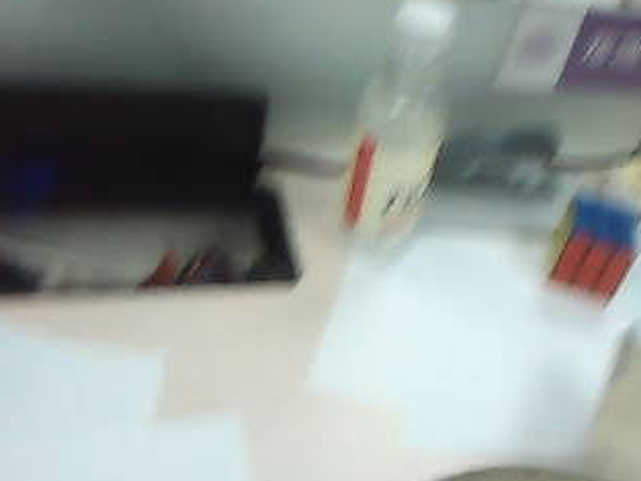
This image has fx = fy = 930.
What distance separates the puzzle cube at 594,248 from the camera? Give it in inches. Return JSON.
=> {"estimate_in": 28.3}
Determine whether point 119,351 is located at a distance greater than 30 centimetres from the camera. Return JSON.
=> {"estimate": true}
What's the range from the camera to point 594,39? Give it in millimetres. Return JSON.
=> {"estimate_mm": 775}
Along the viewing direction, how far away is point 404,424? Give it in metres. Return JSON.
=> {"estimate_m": 0.632}
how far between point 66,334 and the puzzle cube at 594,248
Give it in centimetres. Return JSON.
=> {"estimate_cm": 39.2}
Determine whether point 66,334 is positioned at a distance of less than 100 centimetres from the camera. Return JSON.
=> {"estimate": true}
